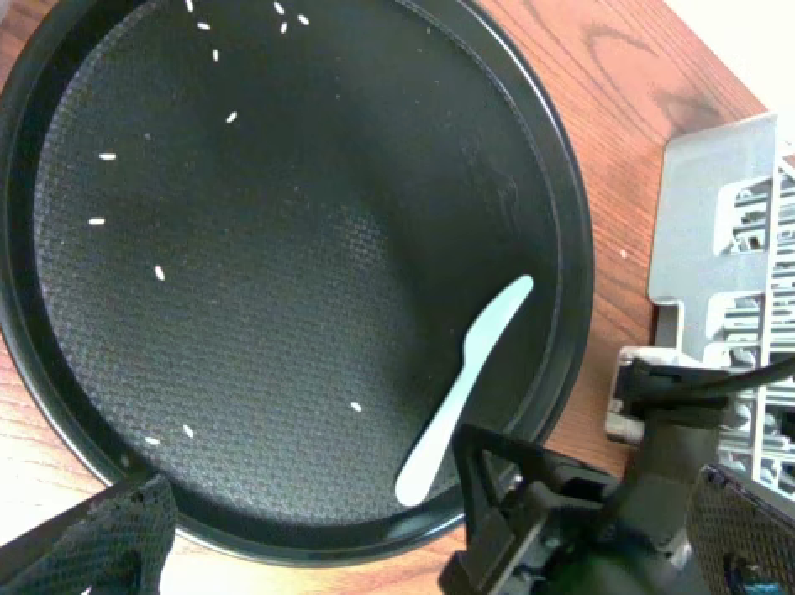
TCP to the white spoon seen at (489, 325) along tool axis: 10 inches
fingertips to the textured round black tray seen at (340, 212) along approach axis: 9 inches
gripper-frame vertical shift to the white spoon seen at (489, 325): Down by 4 inches
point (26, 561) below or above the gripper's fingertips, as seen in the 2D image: Below
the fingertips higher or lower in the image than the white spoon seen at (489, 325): Lower
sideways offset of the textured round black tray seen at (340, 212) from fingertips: Left by 2 inches
